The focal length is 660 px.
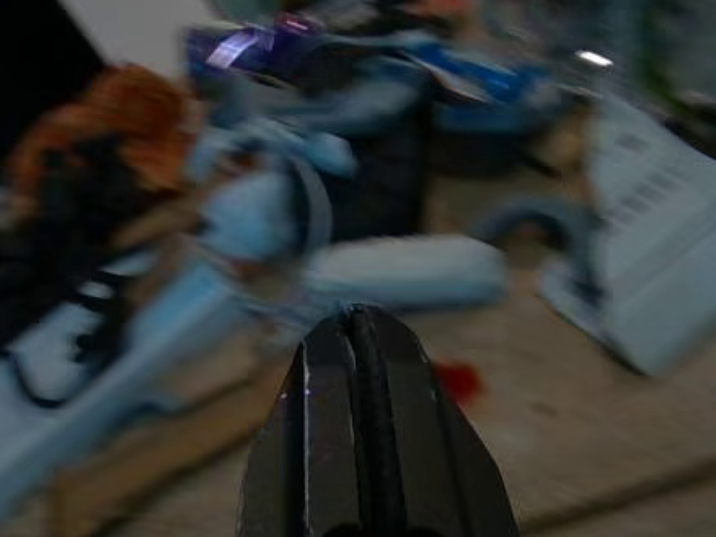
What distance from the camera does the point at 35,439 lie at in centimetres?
29.9

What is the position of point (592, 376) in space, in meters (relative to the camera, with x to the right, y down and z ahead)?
(0.078, 0.035, 0.230)

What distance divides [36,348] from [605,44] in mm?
320

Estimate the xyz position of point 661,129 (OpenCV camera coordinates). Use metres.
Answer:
(0.108, -0.050, 0.245)

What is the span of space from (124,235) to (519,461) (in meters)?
0.286

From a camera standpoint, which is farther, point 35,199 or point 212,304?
point 35,199

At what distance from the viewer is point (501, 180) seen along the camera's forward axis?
0.311 m

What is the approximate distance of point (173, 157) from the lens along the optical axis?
18.69 inches

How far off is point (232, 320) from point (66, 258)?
0.140 meters

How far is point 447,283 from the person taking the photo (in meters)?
0.268

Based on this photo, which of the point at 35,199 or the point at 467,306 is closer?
the point at 467,306

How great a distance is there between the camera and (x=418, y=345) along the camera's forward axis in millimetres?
97

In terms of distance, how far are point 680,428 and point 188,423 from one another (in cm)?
18.3

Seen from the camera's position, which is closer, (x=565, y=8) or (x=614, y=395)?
(x=614, y=395)

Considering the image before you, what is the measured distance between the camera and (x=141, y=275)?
36.3cm

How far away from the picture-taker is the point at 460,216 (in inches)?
12.05

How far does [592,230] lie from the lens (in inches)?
9.94
